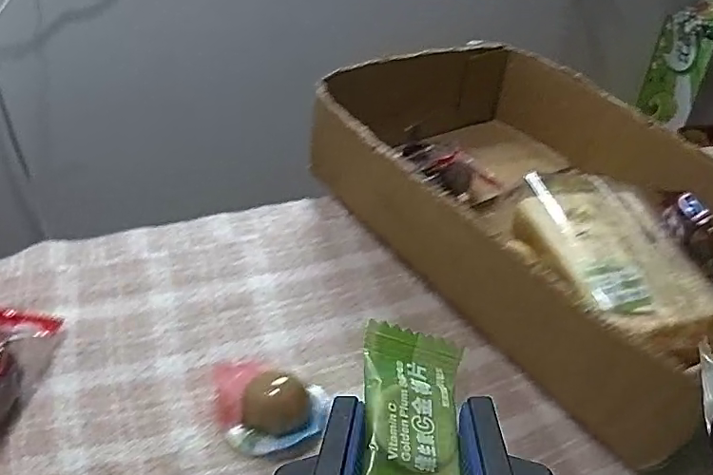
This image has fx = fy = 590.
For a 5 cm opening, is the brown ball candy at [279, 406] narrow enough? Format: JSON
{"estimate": true}

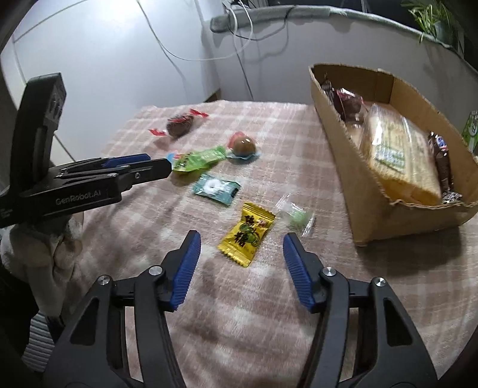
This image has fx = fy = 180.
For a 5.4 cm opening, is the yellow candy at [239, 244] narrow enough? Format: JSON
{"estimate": true}

